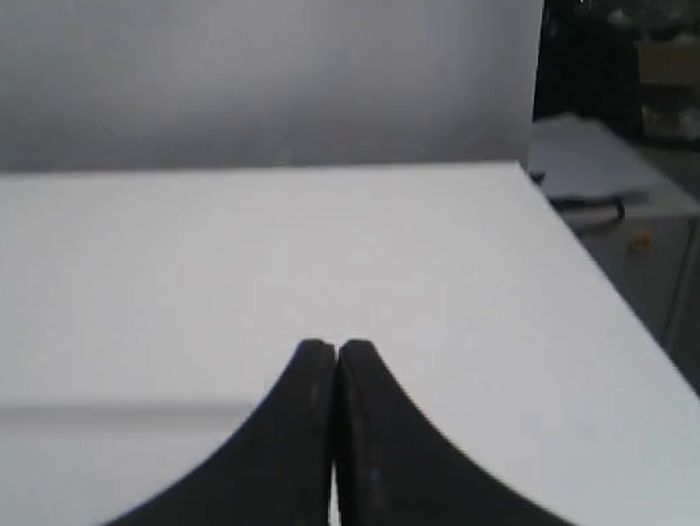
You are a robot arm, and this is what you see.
Q: what depth is the grey wall at column 248, row 50 at
(A) 38.2 cm
(B) 19.3 cm
(C) 75.5 cm
(D) 149.5 cm
A: C
Q: Estimate the camera's range to the point at column 206, row 287.
(A) 52.3 cm
(B) 35.3 cm
A: A
Q: What is the distance between the camera and the point at column 82, row 157?
(A) 352.5 cm
(B) 167.3 cm
(C) 79.4 cm
A: C
Q: Is the point at column 190, row 392 out past 25 cm from the camera?
(A) Yes
(B) No
A: A
Q: Checking: how far is the point at column 190, row 392 from the grey wall at column 248, row 50?
(A) 47.1 cm
(B) 111.8 cm
(C) 30.6 cm
(D) 72.6 cm
A: A
Q: Range to the point at column 320, row 487?
(A) 4.1 cm
(B) 7.2 cm
A: B
